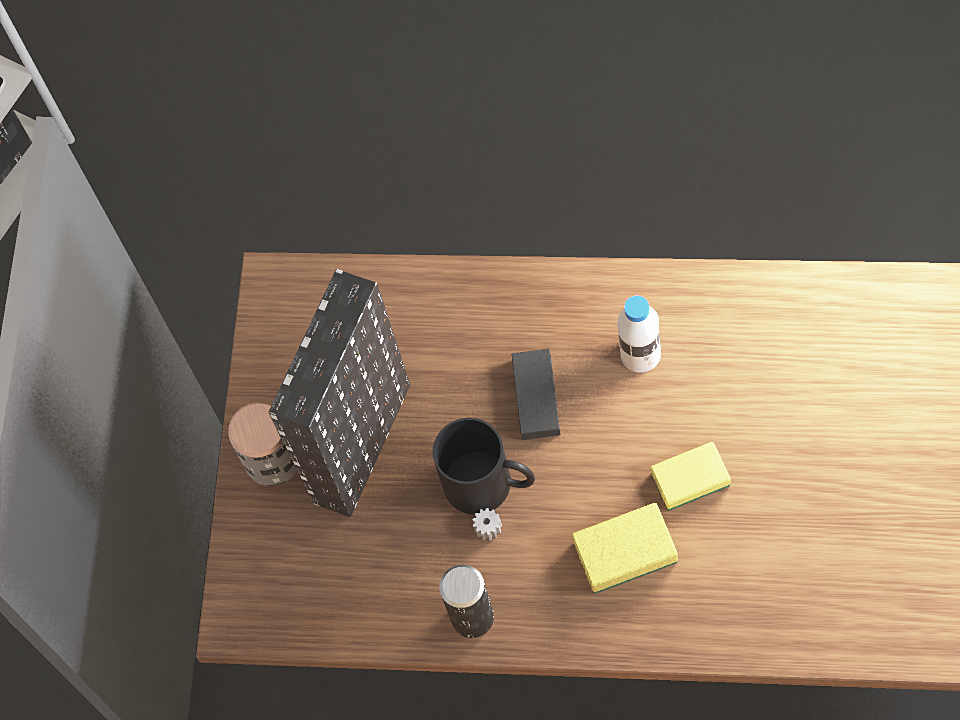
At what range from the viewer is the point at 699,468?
2778 mm

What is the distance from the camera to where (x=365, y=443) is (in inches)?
109.39

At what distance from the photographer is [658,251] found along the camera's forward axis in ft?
12.044

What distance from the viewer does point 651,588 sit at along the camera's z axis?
2.749 meters

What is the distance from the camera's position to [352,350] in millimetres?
2602

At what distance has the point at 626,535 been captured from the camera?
2.744 m

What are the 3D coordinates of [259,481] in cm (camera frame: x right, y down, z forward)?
(-28.0, 15.4, 284.0)

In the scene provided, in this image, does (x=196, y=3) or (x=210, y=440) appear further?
(x=196, y=3)

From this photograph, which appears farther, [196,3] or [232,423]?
[196,3]

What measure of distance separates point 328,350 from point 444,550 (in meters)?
0.355

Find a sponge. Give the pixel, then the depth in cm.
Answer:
(690, 476), 277.5 cm

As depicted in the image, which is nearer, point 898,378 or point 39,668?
point 898,378

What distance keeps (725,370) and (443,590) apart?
491mm

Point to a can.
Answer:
[466,601]

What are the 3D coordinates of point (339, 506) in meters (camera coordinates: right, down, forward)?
(-0.175, 0.183, 2.798)

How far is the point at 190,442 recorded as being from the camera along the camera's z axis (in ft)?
11.204

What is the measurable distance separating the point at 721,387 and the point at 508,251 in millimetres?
916

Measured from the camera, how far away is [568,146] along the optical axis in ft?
12.353

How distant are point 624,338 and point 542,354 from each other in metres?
0.129
